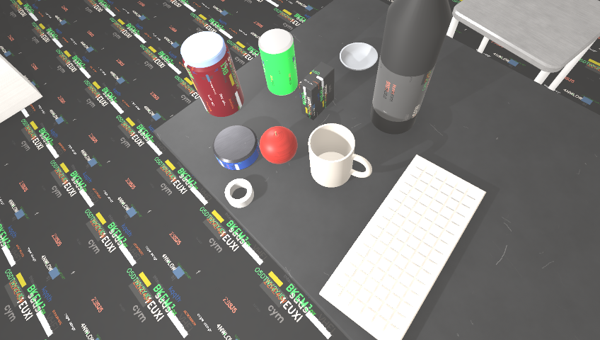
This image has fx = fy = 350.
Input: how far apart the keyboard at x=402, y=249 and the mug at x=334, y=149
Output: approximately 22 cm
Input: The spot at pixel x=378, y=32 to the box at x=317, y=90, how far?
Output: approximately 28 cm
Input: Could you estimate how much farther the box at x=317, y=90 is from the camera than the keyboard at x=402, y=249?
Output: approximately 9 cm
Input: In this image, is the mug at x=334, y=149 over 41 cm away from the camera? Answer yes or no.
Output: yes
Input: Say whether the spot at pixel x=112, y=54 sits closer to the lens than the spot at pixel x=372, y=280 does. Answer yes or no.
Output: no
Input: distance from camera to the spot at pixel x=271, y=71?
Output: approximately 68 cm
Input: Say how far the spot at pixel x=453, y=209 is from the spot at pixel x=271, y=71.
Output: approximately 41 cm
